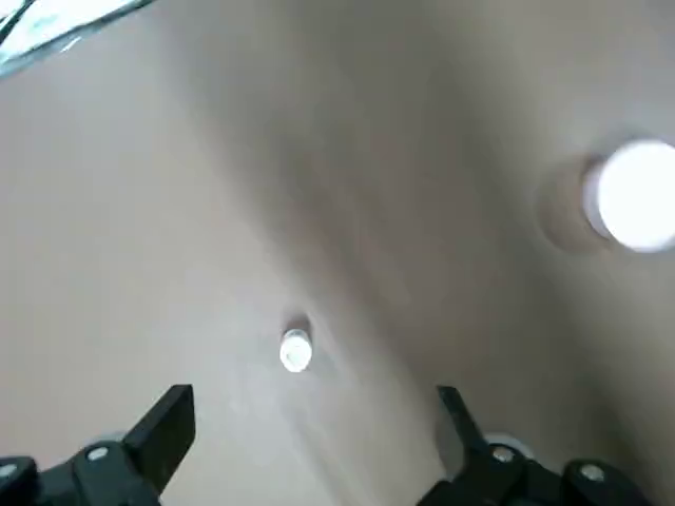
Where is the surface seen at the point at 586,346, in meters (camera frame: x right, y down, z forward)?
(0.317, 0.112, 0.519)

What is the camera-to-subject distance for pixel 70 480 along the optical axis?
9.0cm

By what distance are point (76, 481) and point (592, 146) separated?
0.574 meters

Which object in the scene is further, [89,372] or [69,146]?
[89,372]

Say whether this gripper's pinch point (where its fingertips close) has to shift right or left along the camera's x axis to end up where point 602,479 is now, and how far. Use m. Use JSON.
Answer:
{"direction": "right", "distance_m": 0.064}

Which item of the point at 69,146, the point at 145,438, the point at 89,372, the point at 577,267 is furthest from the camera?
the point at 577,267

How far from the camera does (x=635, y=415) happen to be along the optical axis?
0.538 metres

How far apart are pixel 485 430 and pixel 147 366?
0.418 metres

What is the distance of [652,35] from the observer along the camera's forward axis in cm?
48.5

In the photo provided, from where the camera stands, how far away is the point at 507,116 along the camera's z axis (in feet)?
1.561

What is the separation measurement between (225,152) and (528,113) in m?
0.353

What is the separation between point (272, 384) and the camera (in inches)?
18.84

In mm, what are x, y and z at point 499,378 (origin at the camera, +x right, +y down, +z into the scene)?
(200, 151, 510)

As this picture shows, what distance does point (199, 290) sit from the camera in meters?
0.458

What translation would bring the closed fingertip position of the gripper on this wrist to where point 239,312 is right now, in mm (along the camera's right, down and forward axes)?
(-105, 11, 309)

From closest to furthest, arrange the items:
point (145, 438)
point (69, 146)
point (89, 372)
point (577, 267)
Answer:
point (145, 438) < point (69, 146) < point (89, 372) < point (577, 267)

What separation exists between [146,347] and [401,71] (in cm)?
42.2

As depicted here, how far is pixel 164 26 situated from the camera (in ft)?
1.392

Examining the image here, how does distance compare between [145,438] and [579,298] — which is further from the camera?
[579,298]

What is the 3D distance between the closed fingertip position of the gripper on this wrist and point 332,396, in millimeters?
352

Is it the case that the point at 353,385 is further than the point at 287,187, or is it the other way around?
the point at 353,385

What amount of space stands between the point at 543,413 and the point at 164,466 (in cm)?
53.1

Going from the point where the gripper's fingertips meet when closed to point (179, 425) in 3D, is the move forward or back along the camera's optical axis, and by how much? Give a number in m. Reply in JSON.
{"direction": "back", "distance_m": 0.027}

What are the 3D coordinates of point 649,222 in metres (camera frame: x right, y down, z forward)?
(0.355, -0.041, 0.465)

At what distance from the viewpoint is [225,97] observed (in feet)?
1.440

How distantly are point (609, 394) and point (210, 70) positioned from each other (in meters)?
0.628

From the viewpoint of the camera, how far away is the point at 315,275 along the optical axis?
471mm
